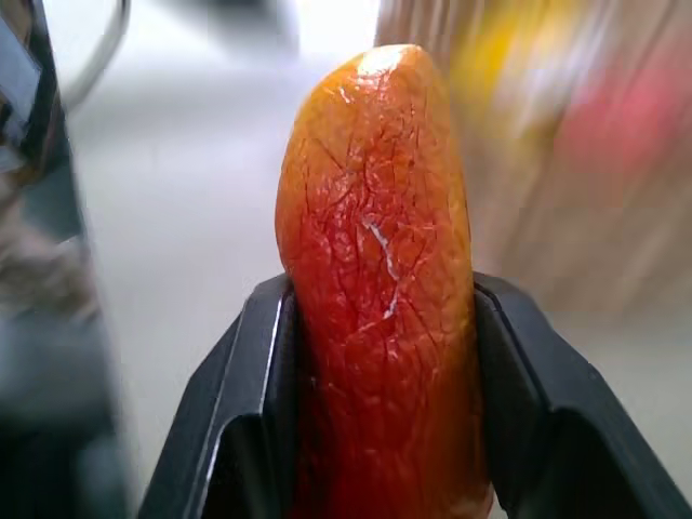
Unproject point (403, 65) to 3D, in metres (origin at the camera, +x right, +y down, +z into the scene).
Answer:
(0.012, -0.038, 0.084)

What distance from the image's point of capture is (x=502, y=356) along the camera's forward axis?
65 millimetres

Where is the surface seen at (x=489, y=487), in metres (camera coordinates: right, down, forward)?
(0.024, 0.038, 0.070)

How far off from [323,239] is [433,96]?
37 millimetres

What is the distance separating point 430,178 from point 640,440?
4.9 centimetres

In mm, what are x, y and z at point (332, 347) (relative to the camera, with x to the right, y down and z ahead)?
(-1, 14, 70)

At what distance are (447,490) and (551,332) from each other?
29mm

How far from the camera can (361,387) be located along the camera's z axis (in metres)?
0.07

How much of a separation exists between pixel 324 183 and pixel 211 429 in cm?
4.4

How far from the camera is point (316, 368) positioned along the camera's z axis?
7.1 centimetres

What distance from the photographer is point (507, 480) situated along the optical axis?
0.207 feet

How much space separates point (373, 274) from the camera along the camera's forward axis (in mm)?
71

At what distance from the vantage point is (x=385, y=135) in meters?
0.08

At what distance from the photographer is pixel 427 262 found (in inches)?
2.80

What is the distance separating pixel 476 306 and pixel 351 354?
0.02 meters

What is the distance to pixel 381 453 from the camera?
6.5 centimetres

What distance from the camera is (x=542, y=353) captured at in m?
0.06
